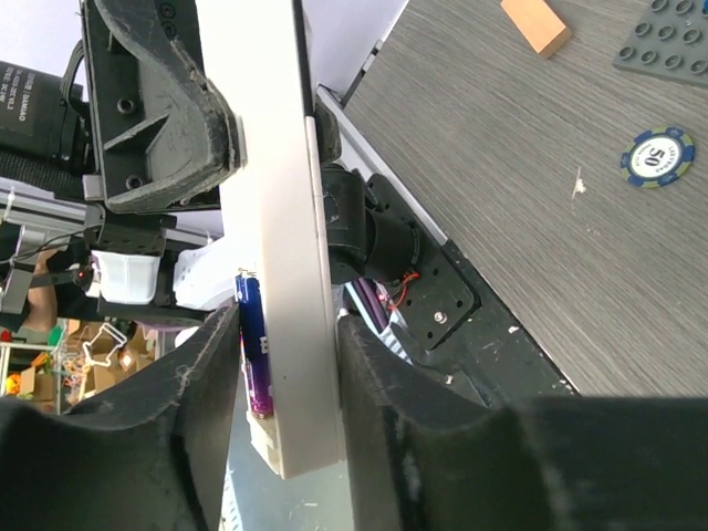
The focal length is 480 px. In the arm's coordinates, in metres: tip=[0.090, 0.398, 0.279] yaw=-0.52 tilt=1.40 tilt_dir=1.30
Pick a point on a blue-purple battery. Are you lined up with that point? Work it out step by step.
Blue-purple battery: pixel (254, 342)
Spot straight below the gripper: (653, 387)
Gap right in the picture ≈ 0.000 m
Gap up in the picture ≈ -0.008 m (as if seen from straight overhead; perspective puts the point's pixel above the landing spot)
Picture right, in the arm's axes = (cos(yaw), sin(yaw)) = (cos(-0.52), sin(-0.52)) = (0.868, -0.497)
Picture up, in the arm's axes = (-sin(yaw), cos(yaw)) = (0.497, 0.868)
Move = gap right × picture right + gap up × picture up = 0.000 × (0.868, -0.497) + (-0.008) × (0.497, 0.868) = (-0.004, -0.007) m
New position = tip + move = (0.090, 0.398) + (-0.004, -0.007) = (0.086, 0.391) m
Length of the move = √((-0.004)² + (-0.007)²) = 0.008 m
Lined up (within 0.02 m)? 0.008 < 0.02, so yes
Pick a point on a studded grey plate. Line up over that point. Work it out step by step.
Studded grey plate: pixel (684, 50)
Spot straight below the gripper: (653, 387)
Gap right in the picture ≈ 0.072 m
Gap up in the picture ≈ 0.199 m
Picture right, in the arm's axes = (cos(yaw), sin(yaw)) = (cos(-0.52), sin(-0.52)) = (0.868, -0.497)
Picture up, in the arm's axes = (-sin(yaw), cos(yaw)) = (0.497, 0.868)
Move = gap right × picture right + gap up × picture up = 0.072 × (0.868, -0.497) + 0.199 × (0.497, 0.868) = (0.161, 0.137) m
New position = tip + move = (0.090, 0.398) + (0.161, 0.137) = (0.251, 0.535) m
Length of the move = √(0.161² + 0.137²) = 0.211 m
Lined up already (within 0.02 m)? 0.211 ≥ 0.02, so no
